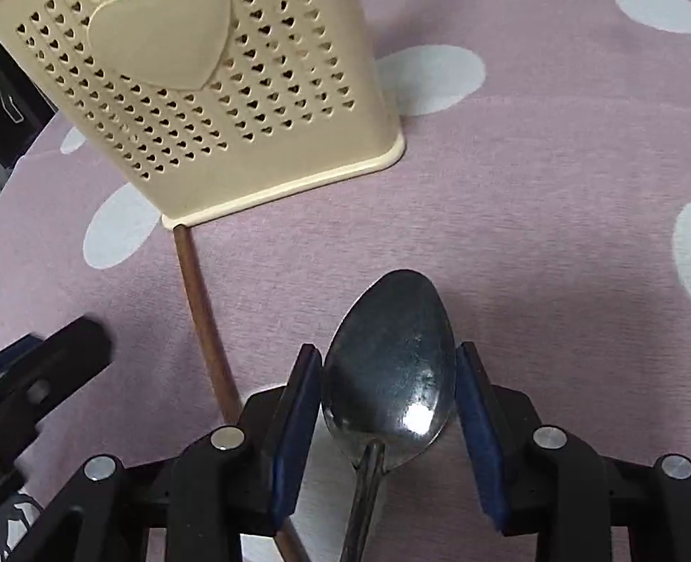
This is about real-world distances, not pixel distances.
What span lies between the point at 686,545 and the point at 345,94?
0.561 feet

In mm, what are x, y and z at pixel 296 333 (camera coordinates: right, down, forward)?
(-19, 20, 164)

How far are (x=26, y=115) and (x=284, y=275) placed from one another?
2.720 ft

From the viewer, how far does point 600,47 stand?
7.49 inches

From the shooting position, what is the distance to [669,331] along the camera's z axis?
0.116 m

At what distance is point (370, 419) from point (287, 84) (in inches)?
4.76

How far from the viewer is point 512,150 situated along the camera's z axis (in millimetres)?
174

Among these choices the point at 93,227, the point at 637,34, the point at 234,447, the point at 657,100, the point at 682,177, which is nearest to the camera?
the point at 234,447

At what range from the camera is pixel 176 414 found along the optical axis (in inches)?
6.41

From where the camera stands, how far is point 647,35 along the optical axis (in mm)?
184

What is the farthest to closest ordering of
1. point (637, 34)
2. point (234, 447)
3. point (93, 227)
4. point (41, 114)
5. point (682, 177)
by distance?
point (41, 114) → point (93, 227) → point (637, 34) → point (682, 177) → point (234, 447)

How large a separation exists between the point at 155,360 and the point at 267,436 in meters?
0.119

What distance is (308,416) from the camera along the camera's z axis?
102 mm

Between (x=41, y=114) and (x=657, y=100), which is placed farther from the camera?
(x=41, y=114)

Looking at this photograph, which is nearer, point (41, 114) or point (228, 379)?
point (228, 379)

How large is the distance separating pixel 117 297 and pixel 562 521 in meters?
0.219

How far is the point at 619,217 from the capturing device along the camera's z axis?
0.142m

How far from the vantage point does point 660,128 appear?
6.02 inches

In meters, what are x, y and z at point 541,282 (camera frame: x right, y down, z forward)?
(0.068, 0.001, 0.142)

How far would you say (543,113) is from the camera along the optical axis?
17.9 cm

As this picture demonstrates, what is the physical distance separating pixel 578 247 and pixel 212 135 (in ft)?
0.497

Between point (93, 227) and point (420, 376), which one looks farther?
point (93, 227)

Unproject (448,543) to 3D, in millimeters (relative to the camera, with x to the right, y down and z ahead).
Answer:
(28, 79, 111)
